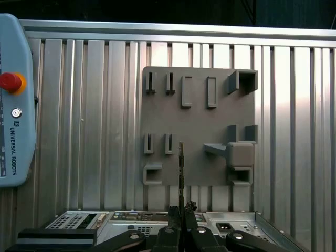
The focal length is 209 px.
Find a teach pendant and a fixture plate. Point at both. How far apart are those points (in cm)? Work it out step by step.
Teach pendant: at (13, 105), depth ≈ 34.2 cm
Fixture plate: at (199, 126), depth ≈ 38.1 cm
Gap in the image plane ≈ 31.7 cm
Depth gap = 38.1 − 34.2 = 3.9 cm
Distance = √(gap in the image plane² + depth gap²) = √(31.7² + 3.9²) = 31.9 cm
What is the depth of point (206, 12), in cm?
120.8
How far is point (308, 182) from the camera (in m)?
0.39
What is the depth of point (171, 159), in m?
0.38
